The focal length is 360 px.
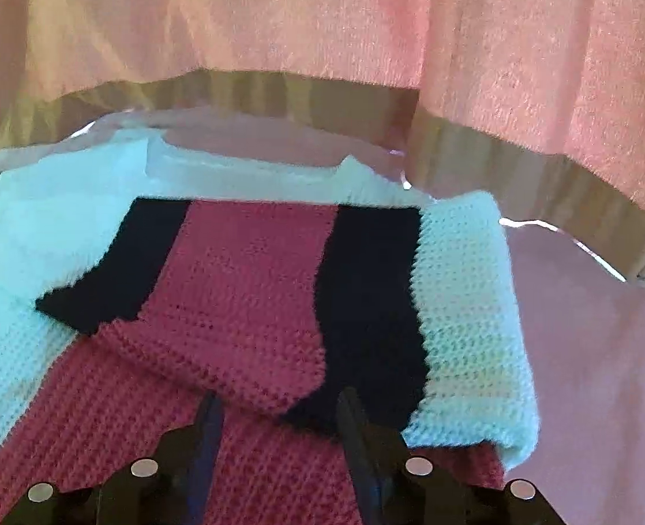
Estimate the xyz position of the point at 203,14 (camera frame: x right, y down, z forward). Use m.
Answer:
(-0.107, -0.254, 0.281)

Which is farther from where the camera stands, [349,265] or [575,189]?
[575,189]

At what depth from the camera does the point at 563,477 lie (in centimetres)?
11.6

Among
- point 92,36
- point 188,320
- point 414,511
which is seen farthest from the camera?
point 92,36

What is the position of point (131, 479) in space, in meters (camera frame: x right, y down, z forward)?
(-0.042, 0.047, 0.060)

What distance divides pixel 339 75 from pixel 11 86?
1.439 feet

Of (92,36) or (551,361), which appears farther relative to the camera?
(92,36)

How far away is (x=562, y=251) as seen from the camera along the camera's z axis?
247 mm

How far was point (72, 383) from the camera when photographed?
126 millimetres

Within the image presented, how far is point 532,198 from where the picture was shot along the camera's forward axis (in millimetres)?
277

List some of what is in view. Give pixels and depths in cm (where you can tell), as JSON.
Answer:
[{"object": "knitted sweater", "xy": [221, 293], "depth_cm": 17.6}, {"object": "pink sheet", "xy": [625, 386]}, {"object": "pink curtain", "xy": [394, 10], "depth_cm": 25.3}]

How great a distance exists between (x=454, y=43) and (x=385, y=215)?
14.3 cm

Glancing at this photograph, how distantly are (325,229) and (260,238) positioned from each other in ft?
0.13

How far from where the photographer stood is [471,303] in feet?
0.57

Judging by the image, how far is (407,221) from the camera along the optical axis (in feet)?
0.76

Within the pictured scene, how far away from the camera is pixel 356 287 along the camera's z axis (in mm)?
186

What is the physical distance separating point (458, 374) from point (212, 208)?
0.18 meters

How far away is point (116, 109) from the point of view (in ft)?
1.22
